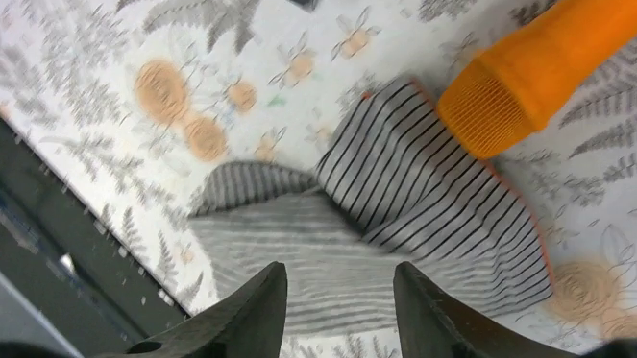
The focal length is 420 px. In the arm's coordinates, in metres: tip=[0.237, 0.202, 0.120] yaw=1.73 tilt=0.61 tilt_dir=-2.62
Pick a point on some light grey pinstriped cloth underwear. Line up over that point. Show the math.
Light grey pinstriped cloth underwear: at (399, 200)
Where the gripper would land: (376, 208)
Offset right in the picture ≈ 0.013 m
Offset up in the picture ≈ 0.006 m
Picture right, in the arm's axes = (cos(yaw), sin(yaw)) = (cos(1.73), sin(1.73)) = (-0.159, 0.987)
Picture up, in the arm's axes = (-sin(yaw), cos(yaw)) = (-0.987, -0.159)
Move = offset right · picture right + offset up · picture up = 0.013 · (-0.159, 0.987) + 0.006 · (-0.987, -0.159) = (-0.008, 0.012) m
Target = tip + move = (0.237, 0.202) + (-0.008, 0.012) = (0.229, 0.214) m
Distance to move = √((-0.008)² + 0.012²) = 0.014 m
Already lined up (within 0.02 m)? 0.014 < 0.02, so yes
